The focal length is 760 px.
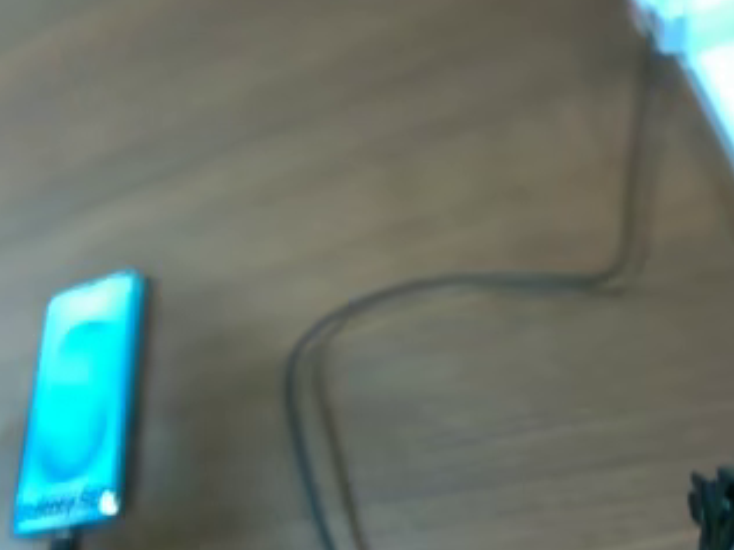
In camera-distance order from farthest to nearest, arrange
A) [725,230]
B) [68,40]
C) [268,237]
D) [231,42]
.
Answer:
[68,40]
[231,42]
[268,237]
[725,230]

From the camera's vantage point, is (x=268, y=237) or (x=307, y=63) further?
(x=307, y=63)

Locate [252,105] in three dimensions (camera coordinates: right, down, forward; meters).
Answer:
(-0.076, -0.112, 0.490)

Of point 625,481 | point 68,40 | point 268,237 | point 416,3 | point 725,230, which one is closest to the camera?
point 625,481

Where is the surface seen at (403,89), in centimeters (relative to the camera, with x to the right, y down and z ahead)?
(2.1, -11.1, 44.4)

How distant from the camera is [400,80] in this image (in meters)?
0.448

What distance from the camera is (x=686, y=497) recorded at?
28.9 cm

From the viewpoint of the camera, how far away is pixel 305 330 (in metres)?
0.389

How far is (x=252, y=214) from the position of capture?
1.451ft

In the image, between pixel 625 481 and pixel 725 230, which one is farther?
pixel 725 230

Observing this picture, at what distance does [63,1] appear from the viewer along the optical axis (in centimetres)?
62.7

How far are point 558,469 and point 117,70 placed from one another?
0.446 meters

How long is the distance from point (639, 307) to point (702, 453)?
0.214ft

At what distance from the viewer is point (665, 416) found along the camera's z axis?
305 millimetres

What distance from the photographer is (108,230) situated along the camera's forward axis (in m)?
0.485

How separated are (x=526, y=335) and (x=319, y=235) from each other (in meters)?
0.131

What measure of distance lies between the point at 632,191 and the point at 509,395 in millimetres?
113

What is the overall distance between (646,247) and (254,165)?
0.236 m

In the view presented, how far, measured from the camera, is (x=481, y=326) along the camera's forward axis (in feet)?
1.157

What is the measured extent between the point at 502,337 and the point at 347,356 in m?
0.077

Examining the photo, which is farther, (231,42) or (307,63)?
(231,42)

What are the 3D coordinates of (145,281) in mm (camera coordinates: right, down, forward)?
(-133, 4, 449)

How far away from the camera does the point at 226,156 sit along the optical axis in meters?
0.475
